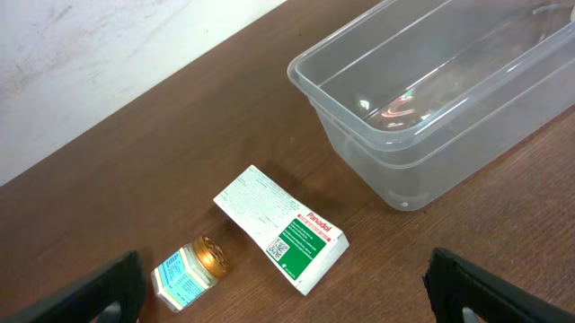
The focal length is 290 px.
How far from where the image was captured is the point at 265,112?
0.381m

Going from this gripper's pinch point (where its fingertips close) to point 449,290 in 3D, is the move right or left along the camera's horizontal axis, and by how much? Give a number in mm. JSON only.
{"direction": "right", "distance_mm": 47}

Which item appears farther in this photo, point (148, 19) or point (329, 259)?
point (148, 19)

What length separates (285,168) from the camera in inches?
12.05

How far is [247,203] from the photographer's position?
0.835 feet

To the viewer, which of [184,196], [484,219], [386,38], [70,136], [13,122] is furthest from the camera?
[70,136]

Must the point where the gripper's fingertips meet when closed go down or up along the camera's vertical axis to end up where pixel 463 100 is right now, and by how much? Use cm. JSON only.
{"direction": "up", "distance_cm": 7.0}

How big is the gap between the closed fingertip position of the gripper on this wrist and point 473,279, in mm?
53

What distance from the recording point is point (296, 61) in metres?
0.249

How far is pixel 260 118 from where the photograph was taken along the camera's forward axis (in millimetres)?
377

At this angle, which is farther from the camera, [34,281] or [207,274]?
[34,281]

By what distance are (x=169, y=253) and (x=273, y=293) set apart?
0.412ft

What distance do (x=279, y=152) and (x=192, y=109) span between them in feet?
0.690

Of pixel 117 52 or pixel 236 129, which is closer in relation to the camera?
pixel 236 129

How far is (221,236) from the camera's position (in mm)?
279

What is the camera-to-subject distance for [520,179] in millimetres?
212

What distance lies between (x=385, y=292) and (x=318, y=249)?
0.175 feet

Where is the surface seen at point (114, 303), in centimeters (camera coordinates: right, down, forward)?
(-4.8, 3.9, 7.9)

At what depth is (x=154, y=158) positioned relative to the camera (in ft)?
1.344

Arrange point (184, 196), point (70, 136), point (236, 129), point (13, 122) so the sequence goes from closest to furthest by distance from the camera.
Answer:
point (184, 196)
point (236, 129)
point (13, 122)
point (70, 136)

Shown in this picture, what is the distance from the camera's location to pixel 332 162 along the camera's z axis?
287 millimetres

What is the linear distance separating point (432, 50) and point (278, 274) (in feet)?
0.893

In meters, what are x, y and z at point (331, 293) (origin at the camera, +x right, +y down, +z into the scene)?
(0.031, 0.095, 0.210)

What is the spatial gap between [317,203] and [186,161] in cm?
19.8

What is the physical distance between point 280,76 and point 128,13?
298 mm

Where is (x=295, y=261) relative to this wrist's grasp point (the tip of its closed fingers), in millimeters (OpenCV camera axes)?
(5, 37, 112)

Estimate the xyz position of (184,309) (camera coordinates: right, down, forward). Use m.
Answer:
(-0.088, 0.125, 0.244)
